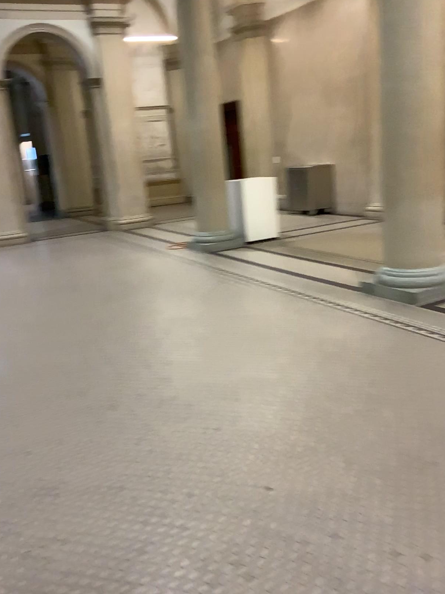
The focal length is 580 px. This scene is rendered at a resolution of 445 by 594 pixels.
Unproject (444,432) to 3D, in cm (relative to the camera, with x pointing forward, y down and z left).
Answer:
(297, 69, -112)

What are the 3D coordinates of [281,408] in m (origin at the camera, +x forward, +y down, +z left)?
(3.40, 0.64, -0.34)

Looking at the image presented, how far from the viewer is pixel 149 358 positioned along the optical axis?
4409 mm

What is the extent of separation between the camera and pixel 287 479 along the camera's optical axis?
268 centimetres

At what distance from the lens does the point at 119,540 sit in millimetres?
2346

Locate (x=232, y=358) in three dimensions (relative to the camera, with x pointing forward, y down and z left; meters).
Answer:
(4.27, 0.45, -0.07)

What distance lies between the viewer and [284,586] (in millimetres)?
2028

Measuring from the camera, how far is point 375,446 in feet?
9.47

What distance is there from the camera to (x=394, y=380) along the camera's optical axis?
3633 mm

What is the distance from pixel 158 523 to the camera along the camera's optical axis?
2430 millimetres

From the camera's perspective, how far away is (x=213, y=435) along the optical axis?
3136 millimetres

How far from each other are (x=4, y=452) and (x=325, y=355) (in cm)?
218

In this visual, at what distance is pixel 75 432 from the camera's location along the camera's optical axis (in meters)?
3.30

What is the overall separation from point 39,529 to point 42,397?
58.7 inches

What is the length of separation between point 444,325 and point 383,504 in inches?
97.3
